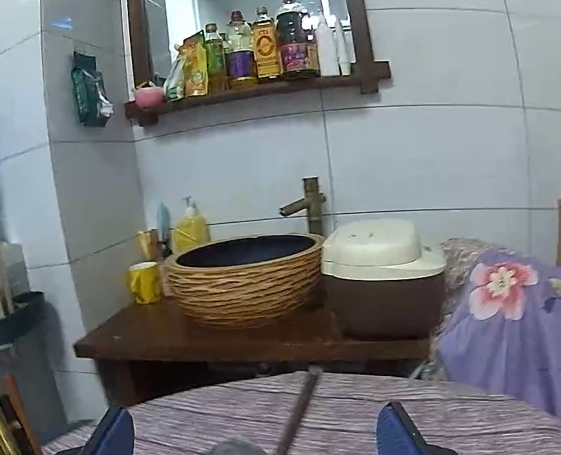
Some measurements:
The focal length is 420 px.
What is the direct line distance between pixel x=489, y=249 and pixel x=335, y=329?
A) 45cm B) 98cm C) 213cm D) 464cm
A
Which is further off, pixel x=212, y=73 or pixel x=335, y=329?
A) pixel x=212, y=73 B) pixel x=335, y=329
A
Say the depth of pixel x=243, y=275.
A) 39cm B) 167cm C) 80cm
C
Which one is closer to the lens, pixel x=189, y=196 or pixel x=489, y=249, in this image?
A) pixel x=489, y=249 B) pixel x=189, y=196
A
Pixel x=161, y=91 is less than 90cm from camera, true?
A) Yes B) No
B
